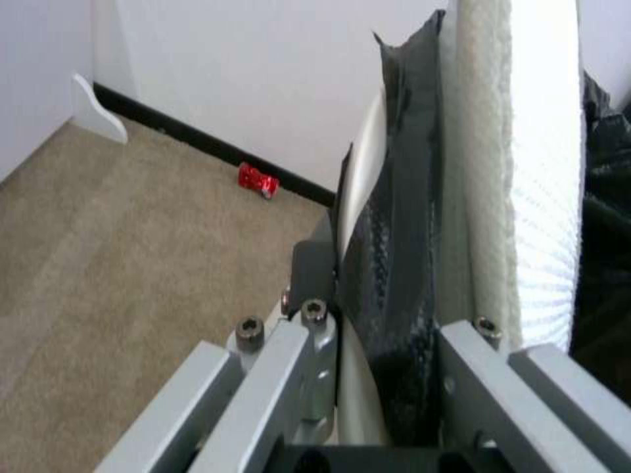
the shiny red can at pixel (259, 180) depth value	1.064 m
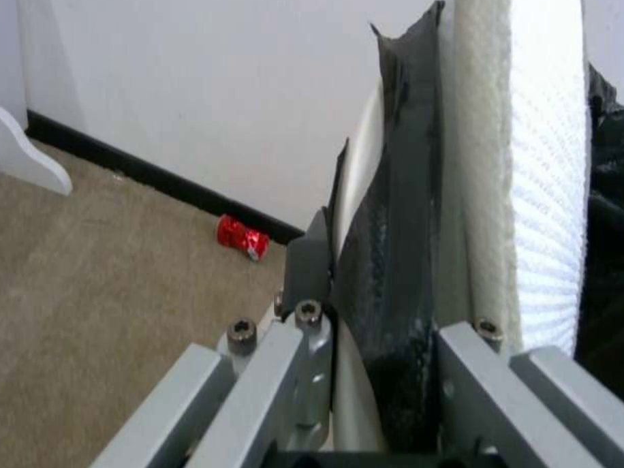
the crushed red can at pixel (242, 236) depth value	0.861 m
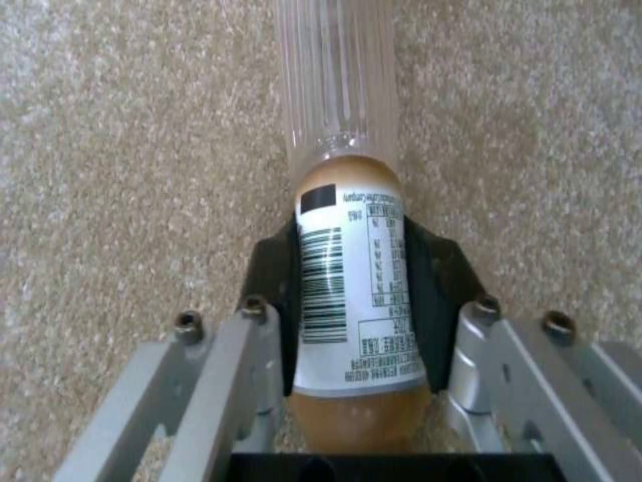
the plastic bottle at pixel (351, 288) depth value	0.106 m
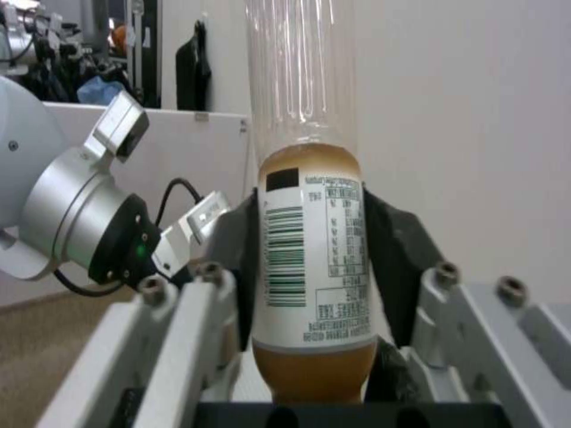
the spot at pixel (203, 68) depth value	1.306 m
